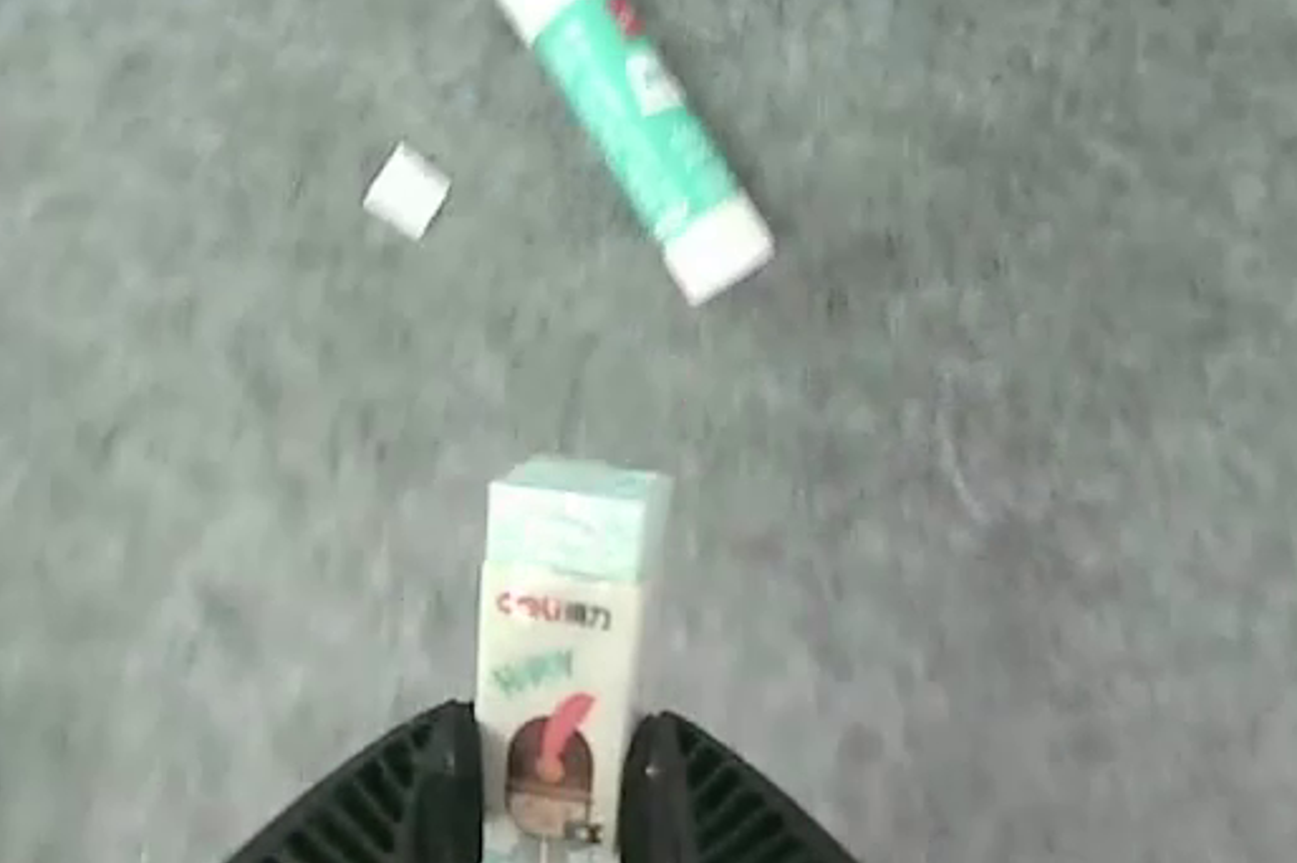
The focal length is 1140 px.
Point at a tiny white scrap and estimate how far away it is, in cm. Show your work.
Pixel: (407, 187)
Edge pixels: (388, 224), (431, 159)
Span in pixels = √((431 - 388)² + (224 - 159)²) = 78 px
Real span ≈ 1.6 cm
Depth = focal length × real span / span in pixels = 1140 × 1.6 / 78 = 23.4 cm
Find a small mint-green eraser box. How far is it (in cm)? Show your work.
Pixel: (569, 611)
Edge pixels: (478, 731), (623, 747)
Span in pixels = √((623 - 478)² + (747 - 731)²) = 146 px
Real span ≈ 1.6 cm
Depth = focal length × real span / span in pixels = 1140 × 1.6 / 146 = 12.5 cm
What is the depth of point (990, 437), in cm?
25.0
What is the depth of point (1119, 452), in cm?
25.1
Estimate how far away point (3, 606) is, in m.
0.256
